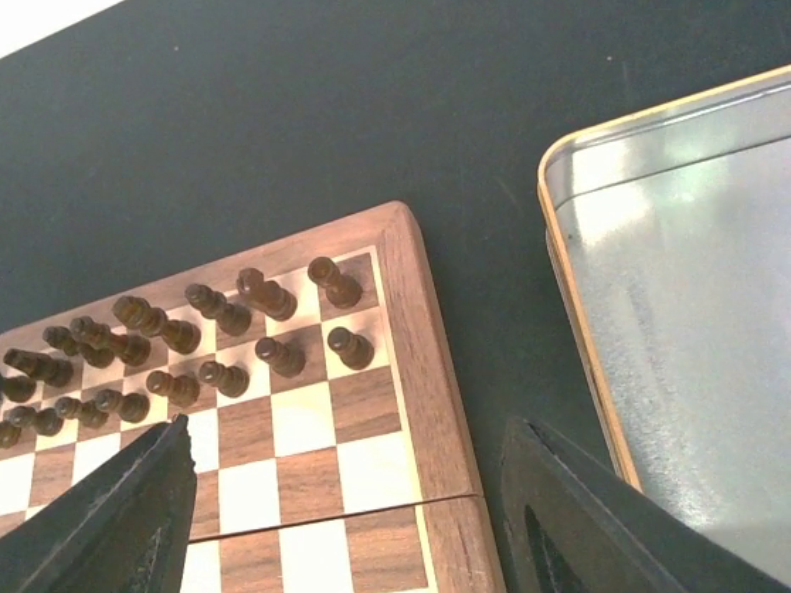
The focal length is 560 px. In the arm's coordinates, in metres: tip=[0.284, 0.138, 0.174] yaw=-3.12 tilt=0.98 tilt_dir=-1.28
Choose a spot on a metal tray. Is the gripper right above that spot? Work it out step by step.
Metal tray: pixel (666, 200)
Going straight down, the gripper lands at: (484, 503)
Gap right in the image ≈ 0.096 m
Gap up in the image ≈ 0.127 m
Image right, in the arm's axes = (cos(yaw), sin(yaw)) = (cos(-3.12), sin(-3.12)) = (-1.000, -0.022)
Image up, in the arm's axes = (-sin(yaw), cos(yaw)) = (0.022, -1.000)
Move = gap right · image right + gap up · image up = 0.096 · (-1.000, -0.022) + 0.127 · (0.022, -1.000) = (-0.093, -0.129) m
Target = tip + move = (0.284, 0.138) + (-0.093, -0.129) = (0.191, 0.009) m
Length of the move = √((-0.093)² + (-0.129)²) = 0.159 m
Lined up (within 0.02 m)? 0.159 ≥ 0.02, so no
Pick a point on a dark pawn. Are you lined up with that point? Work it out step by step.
Dark pawn: pixel (355, 349)
Going straight down, the gripper lands at: (484, 503)
Gap right in the image ≈ -0.047 m
Gap up in the image ≈ 0.063 m
Image right, in the arm's axes = (cos(yaw), sin(yaw)) = (cos(-3.12), sin(-3.12)) = (-1.000, -0.022)
Image up, in the arm's axes = (-sin(yaw), cos(yaw)) = (0.022, -1.000)
Move = gap right · image right + gap up · image up = -0.047 · (-1.000, -0.022) + 0.063 · (0.022, -1.000) = (0.048, -0.062) m
Target = tip + move = (0.284, 0.138) + (0.048, -0.062) = (0.332, 0.076) m
Length of the move = √(0.048² + (-0.062)²) = 0.078 m
Lined up (within 0.02 m)? 0.078 ≥ 0.02, so no
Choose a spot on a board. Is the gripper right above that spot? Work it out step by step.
Board: pixel (335, 441)
Going straight down, the gripper lands at: (484, 503)
Gap right in the image ≈ -0.061 m
Gap up in the image ≈ 0.026 m
Image right, in the arm's axes = (cos(yaw), sin(yaw)) = (cos(-3.12), sin(-3.12)) = (-1.000, -0.022)
Image up, in the arm's axes = (-sin(yaw), cos(yaw)) = (0.022, -1.000)
Move = gap right · image right + gap up · image up = -0.061 · (-1.000, -0.022) + 0.026 · (0.022, -1.000) = (0.062, -0.025) m
Target = tip + move = (0.284, 0.138) + (0.062, -0.025) = (0.346, 0.113) m
Length of the move = √(0.062² + (-0.025)²) = 0.067 m
Lined up (within 0.02 m)? 0.067 ≥ 0.02, so no
